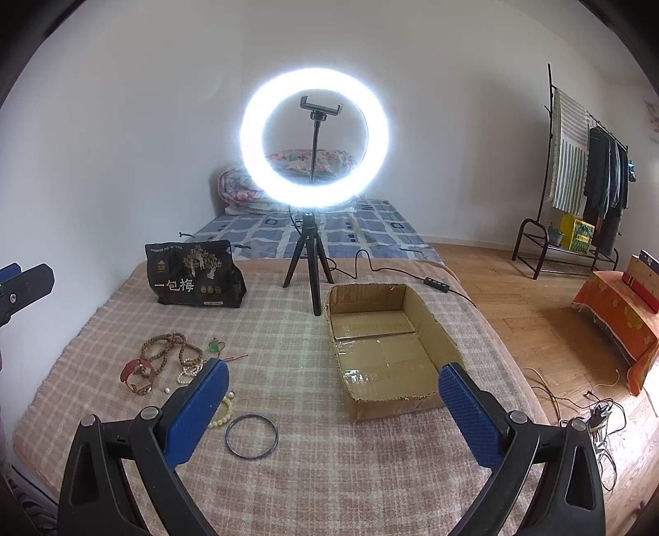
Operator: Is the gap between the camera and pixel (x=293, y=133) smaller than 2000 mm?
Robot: yes
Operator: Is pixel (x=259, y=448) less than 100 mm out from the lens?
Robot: no
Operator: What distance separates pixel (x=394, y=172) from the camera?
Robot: 1622 mm
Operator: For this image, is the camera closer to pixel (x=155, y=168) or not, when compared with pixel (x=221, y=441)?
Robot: no
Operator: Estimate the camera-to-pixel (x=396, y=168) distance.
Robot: 1607 mm
